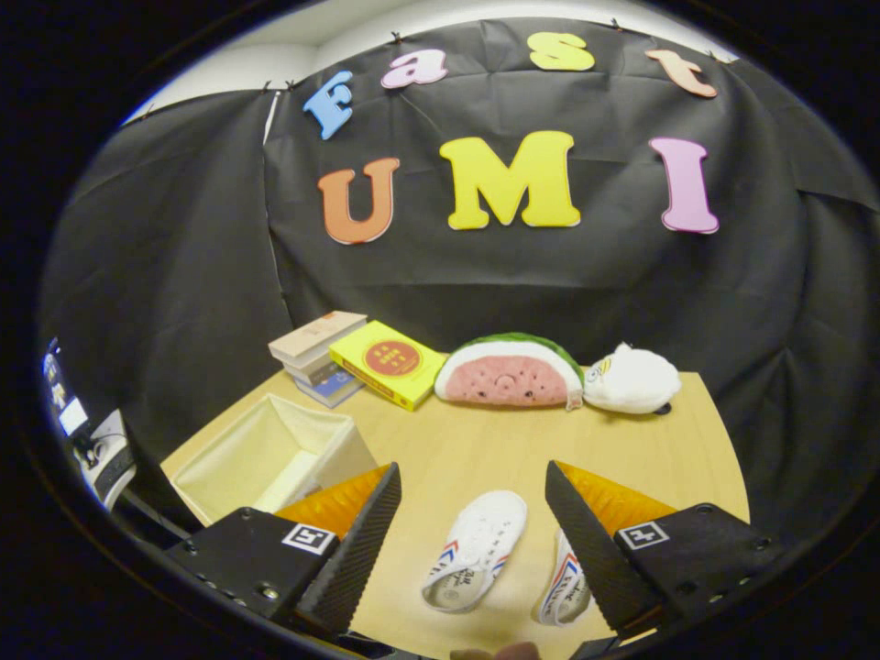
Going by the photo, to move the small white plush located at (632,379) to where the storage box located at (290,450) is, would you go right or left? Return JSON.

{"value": "left"}

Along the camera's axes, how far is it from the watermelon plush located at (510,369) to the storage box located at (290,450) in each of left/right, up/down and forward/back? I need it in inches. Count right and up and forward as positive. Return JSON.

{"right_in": -16.2, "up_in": -6.8, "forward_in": -5.1}

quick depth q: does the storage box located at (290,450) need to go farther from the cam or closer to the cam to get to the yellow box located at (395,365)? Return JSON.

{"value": "farther"}

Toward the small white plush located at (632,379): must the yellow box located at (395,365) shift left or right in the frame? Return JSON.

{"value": "right"}

